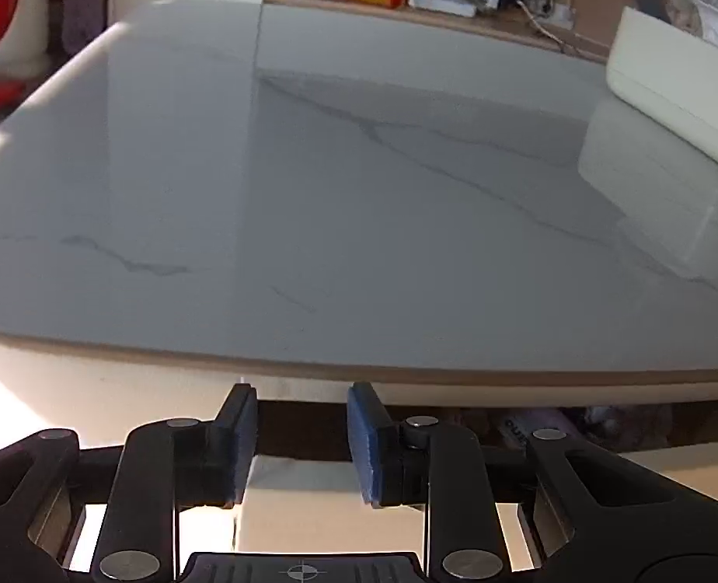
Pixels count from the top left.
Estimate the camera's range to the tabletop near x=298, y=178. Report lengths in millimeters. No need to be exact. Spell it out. Two hundred eighty-three millimetres
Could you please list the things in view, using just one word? Countertop
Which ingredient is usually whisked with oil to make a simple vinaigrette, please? Vinegar
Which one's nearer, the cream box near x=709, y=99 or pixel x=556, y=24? The cream box near x=709, y=99
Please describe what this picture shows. A black two-fingered gripper is in front of a glossy grey marble-patterned surface, with a pale container at the right and assorted items in the background.
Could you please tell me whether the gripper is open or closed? The gripper is open.
